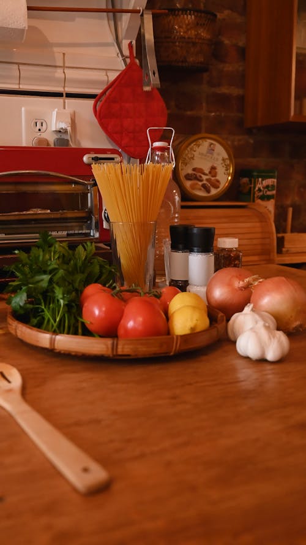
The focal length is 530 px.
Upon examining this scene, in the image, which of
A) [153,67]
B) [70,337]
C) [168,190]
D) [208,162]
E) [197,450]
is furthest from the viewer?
[208,162]

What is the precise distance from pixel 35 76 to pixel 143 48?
0.38 metres

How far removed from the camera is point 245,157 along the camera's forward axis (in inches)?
98.2

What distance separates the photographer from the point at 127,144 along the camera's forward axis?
6.15ft

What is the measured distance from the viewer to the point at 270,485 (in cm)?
43

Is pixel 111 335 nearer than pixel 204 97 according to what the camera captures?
Yes

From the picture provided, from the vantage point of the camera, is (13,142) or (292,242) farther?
(292,242)

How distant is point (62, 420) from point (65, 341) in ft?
0.57

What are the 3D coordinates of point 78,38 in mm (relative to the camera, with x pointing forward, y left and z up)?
(1844, 258, 808)

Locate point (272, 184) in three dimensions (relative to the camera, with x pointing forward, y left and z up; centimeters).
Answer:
(239, -54, 40)

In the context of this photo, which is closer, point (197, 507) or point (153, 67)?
point (197, 507)

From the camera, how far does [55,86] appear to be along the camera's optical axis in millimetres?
1827

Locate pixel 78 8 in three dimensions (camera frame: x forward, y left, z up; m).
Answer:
(1.75, 0.25, 0.87)

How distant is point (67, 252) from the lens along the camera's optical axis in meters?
0.89

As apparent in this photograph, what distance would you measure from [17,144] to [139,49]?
743 mm

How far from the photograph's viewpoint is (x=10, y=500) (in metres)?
0.41

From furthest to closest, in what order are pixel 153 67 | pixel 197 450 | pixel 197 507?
pixel 153 67
pixel 197 450
pixel 197 507

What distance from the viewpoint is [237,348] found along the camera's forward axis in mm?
756

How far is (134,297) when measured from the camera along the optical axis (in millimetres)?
772

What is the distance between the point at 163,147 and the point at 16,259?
1.63 feet

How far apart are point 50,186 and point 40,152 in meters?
0.10

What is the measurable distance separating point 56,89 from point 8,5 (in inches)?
12.6

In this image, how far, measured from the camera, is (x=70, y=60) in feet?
6.00
